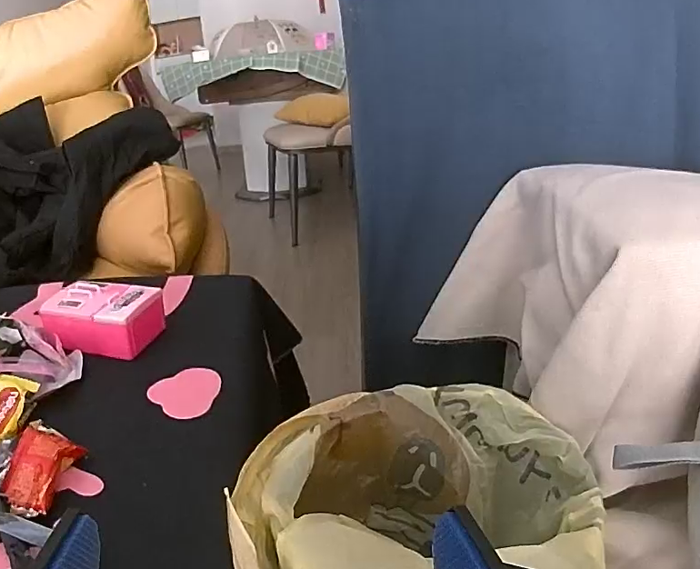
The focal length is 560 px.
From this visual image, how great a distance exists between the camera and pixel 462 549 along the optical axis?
0.321 feet

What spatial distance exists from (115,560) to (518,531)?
0.278m

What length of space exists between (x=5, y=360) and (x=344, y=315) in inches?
54.05

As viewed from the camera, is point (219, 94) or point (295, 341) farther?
point (219, 94)

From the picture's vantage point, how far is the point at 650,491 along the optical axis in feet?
1.189

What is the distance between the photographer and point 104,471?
13.88 inches

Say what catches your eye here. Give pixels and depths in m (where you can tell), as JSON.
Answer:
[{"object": "yellow bag", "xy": [408, 536]}, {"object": "beige-covered seat", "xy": [675, 300], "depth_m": 0.324}]

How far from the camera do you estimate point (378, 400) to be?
37.9cm

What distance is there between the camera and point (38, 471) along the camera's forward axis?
1.043ft

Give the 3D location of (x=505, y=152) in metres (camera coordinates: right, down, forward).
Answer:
(0.162, -0.139, 0.556)

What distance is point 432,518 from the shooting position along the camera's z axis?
1.291 feet

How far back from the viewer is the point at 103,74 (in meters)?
1.117

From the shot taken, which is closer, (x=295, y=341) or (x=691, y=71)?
(x=691, y=71)

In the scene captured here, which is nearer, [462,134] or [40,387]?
[40,387]

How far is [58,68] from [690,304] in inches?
47.70

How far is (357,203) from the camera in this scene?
1.906ft

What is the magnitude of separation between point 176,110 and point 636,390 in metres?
3.640

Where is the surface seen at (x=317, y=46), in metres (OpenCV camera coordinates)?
(-0.119, -1.136, 2.510)
